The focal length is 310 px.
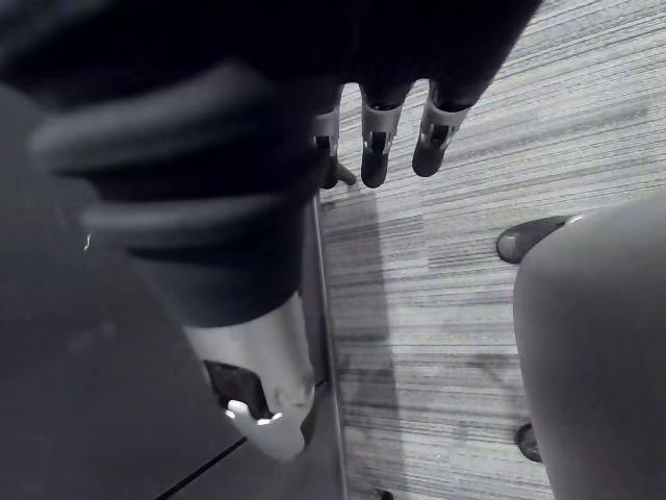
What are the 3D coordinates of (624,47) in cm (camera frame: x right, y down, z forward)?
(44.6, -32.0, 45.0)

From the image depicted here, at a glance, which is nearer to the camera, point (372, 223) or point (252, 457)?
point (252, 457)

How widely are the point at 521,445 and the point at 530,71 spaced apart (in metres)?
0.612

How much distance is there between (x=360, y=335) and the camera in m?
0.656

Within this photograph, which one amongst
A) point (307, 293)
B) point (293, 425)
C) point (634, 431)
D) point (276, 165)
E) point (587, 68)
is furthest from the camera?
point (587, 68)

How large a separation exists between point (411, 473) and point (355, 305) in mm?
336

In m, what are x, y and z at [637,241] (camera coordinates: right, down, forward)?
(0.137, -0.009, 0.135)

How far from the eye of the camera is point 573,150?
483 mm

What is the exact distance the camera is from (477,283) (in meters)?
0.548

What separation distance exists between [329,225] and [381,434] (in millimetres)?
448

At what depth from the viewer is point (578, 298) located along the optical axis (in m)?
0.158

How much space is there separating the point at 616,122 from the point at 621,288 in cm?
49.2

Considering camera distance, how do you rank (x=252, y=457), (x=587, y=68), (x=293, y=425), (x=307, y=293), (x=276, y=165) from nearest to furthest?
1. (x=276, y=165)
2. (x=293, y=425)
3. (x=252, y=457)
4. (x=307, y=293)
5. (x=587, y=68)

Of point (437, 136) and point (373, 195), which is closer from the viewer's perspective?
point (437, 136)

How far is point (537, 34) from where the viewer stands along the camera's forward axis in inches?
19.86

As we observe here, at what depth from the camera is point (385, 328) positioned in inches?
24.81

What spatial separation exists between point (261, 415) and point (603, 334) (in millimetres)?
158

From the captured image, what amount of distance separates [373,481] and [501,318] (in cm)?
41.9

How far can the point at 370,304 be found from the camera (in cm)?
64.6

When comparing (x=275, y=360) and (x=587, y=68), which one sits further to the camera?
(x=587, y=68)

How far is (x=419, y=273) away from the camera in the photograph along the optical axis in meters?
0.597

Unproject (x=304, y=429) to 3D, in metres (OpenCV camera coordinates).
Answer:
(-0.006, 0.046, 0.085)

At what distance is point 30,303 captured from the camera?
14.4 centimetres
